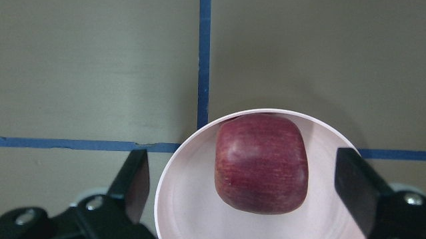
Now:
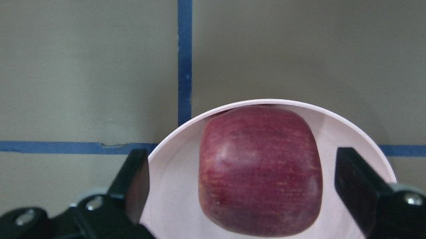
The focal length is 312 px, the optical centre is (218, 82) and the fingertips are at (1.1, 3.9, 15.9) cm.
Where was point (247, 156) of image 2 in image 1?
[252, 149]
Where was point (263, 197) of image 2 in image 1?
[263, 180]
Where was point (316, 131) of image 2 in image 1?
[306, 135]
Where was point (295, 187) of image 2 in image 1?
[287, 173]
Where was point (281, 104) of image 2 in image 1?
[279, 112]
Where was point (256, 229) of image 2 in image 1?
[258, 205]
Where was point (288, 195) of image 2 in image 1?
[281, 179]
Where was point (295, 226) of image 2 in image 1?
[287, 204]
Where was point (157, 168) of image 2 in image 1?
[180, 163]
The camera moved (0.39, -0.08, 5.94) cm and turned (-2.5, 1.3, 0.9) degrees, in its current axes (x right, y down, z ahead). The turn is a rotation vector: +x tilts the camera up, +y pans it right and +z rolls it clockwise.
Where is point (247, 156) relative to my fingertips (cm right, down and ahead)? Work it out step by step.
Same point in image 1: (252, 149)
Lens distortion: small
With the camera's turn undone = (252, 149) rotated by (2.5, -1.3, -0.9) degrees = (246, 134)
Disparity in y = 134 - 156 = -22 px
Pixels from centre = 134 - 82 = 52 px
Depth = (focal length · move down - pixels from centre · move ahead) / disparity = (312 · (-0.08) - 52 · 5.94) / (-22) = (-24.96 - 308.88) / (-22) = -333.84 / (-22) = 15.2 cm
Right of the camera = (x - centre x) · depth / focal length = (247 - 218) · 15.2 / 312 = 1.4 cm
Down from the camera = (y - centre y) · depth / focal length = (156 - 82) · 15.2 / 312 = 3.6 cm
From the fingertips = (right, down, depth) - fingertips = (1.4, 3.6, 15.2) - (1.1, 3.9, 15.9) = (0.3, -0.3, -0.7) cm
Between the fingers? yes
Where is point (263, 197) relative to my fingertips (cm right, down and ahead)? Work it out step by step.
Same point in image 1: (263, 180)
Lens distortion: small
With the camera's turn undone = (263, 180) rotated by (2.5, -1.3, -0.9) degrees = (257, 164)
Disparity in y = 164 - 197 = -33 px
Pixels from centre = 164 - 82 = 82 px
Depth = (focal length · move down - pixels from centre · move ahead) / disparity = (312 · (-0.08) - 82 · 5.94) / (-33) = (-24.96 - 487.08) / (-33) = -512.04 / (-33) = 15.5 cm
Right of the camera = (x - centre x) · depth / focal length = (263 - 218) · 15.5 / 312 = 2.2 cm
Down from the camera = (y - centre y) · depth / focal length = (197 - 82) · 15.5 / 312 = 5.7 cm
From the fingertips = (right, down, depth) - fingertips = (2.2, 5.7, 15.5) - (1.1, 3.9, 15.9) = (1.1, 1.8, -0.4) cm
Between the fingers? maybe
